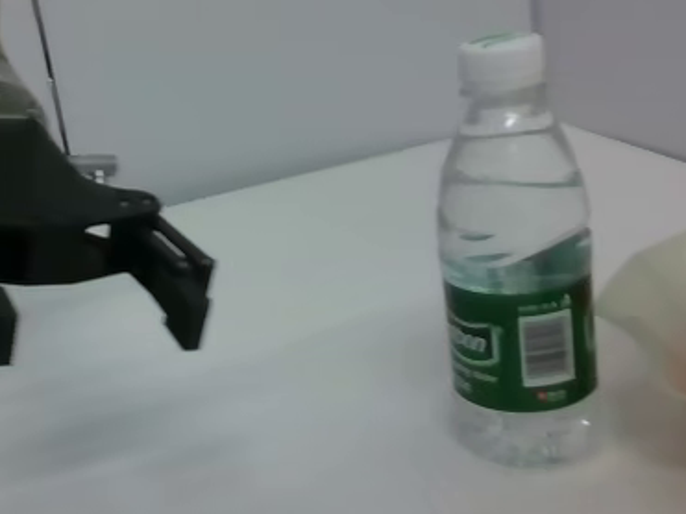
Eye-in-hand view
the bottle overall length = 17.8 centimeters
